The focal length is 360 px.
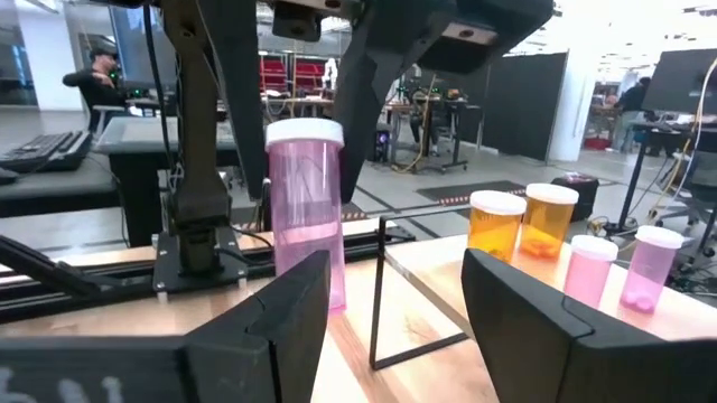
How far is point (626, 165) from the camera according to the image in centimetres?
493.5

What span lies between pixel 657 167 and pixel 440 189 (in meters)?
1.891

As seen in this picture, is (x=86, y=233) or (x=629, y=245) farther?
(x=629, y=245)

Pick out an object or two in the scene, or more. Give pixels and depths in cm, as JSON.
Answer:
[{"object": "shelf", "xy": [450, 278], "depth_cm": 30.9}]

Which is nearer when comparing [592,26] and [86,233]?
[86,233]

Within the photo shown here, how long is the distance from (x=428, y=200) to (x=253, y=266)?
3.157m

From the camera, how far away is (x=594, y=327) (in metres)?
0.061

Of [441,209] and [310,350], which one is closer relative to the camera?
[310,350]

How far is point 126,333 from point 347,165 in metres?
0.449

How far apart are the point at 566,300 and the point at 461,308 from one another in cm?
20.9

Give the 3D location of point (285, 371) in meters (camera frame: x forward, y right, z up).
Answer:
(0.064, -0.014, -0.030)

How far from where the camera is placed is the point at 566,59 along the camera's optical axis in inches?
183.77

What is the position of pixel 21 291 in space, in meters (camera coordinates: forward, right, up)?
(0.463, -0.442, -0.114)

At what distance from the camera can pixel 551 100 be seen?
4886 mm

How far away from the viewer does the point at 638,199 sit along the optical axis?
120.38 inches

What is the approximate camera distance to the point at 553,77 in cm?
480.8

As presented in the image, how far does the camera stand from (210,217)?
49.7 cm

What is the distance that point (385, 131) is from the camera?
195.06 inches
